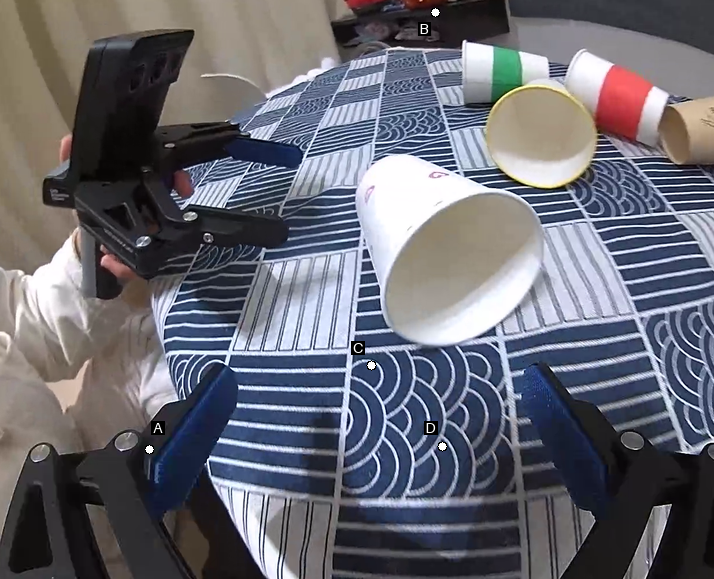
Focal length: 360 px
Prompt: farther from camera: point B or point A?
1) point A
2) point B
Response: 2

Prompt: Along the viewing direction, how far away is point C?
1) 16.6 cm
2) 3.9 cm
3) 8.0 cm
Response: 1

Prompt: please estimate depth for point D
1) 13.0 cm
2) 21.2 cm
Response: 1

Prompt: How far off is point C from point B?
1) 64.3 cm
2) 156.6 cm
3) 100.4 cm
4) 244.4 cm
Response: 3

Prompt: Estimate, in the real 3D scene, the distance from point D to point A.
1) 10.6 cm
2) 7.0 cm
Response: 1

